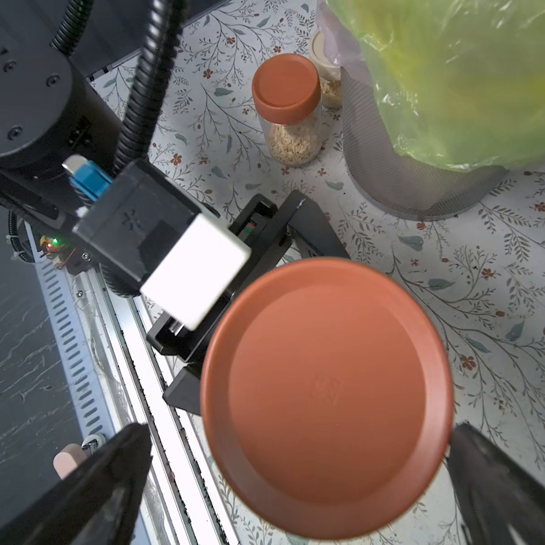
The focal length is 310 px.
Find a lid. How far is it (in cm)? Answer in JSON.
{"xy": [327, 396], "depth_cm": 9.9}
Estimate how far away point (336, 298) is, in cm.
10.3
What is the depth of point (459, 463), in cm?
9.2
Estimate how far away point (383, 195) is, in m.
0.382
